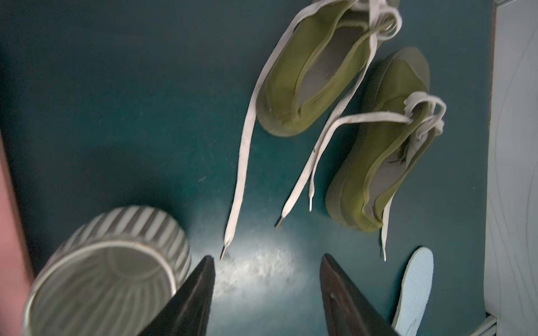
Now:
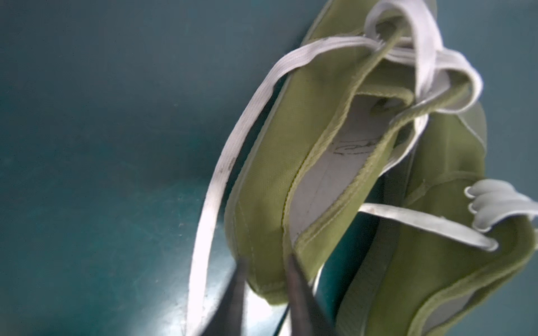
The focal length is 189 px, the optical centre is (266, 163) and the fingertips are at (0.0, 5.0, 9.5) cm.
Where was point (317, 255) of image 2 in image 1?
[311, 112]
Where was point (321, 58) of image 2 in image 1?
[322, 10]
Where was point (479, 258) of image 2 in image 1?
[403, 127]
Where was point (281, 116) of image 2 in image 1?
[296, 38]
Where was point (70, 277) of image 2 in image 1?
[178, 135]
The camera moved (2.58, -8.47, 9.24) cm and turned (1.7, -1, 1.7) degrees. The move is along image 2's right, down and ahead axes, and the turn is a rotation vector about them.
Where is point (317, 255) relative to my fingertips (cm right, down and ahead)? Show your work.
Match in image 1: (311, 112)
Lens distortion: small, but non-square pixels can throw off triangulation
Depth ≈ 10.0 cm
Right of the camera ≈ 2.7 cm
Down from the camera ≈ 4.6 cm
From the fingertips = (right, down, depth) − fingertips = (2.7, 4.6, 10.0) − (0.0, 5.0, 9.5) = (2.7, -0.4, 0.5) cm
Would closing now pinch that exact spot? maybe
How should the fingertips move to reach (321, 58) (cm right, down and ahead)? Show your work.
Match in image 1: (322, 10)
Lens distortion: small, but non-square pixels can throw off triangulation
Depth ≈ 12.5 cm
Right of the camera ≈ 3.7 cm
Down from the camera ≈ -6.5 cm
From the fingertips = (right, down, depth) − fingertips = (3.7, -6.5, 12.5) − (0.0, 5.0, 9.5) = (3.7, -11.5, 3.0) cm
Would closing now pinch that exact spot? no
